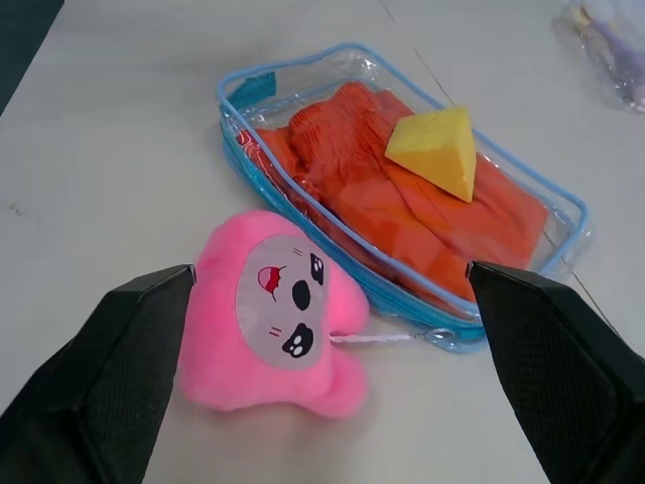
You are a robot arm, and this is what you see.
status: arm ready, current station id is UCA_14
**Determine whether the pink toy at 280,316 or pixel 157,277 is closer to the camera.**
pixel 157,277

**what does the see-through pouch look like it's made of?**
clear plastic with blue trim

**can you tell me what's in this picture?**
a pink plush toy with a cartoon face lies next to a clear, blue-edged pouch holding orange fabric, with a yellow block on top, all on a pale surface between two black gripper fingers.

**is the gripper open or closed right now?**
the gripper is open.

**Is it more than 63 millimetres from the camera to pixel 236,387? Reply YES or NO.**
YES

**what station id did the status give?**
UCA_14

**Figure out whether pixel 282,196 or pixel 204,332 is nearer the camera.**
pixel 204,332

